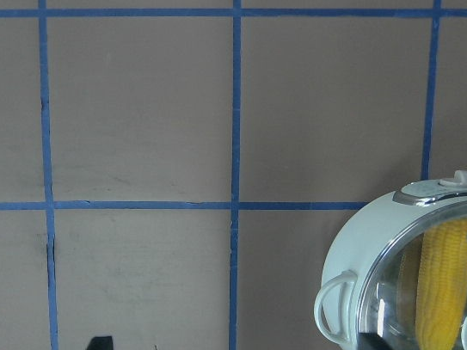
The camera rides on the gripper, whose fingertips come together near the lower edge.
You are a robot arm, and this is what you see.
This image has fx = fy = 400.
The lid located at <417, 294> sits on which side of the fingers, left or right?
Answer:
right
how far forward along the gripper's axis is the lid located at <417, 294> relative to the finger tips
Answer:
290 mm
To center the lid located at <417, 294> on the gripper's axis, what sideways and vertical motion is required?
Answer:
237 mm to the right / 82 mm down
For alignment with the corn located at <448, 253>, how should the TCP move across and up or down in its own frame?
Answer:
252 mm to the right / 26 mm down
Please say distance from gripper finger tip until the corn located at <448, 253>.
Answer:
364 mm
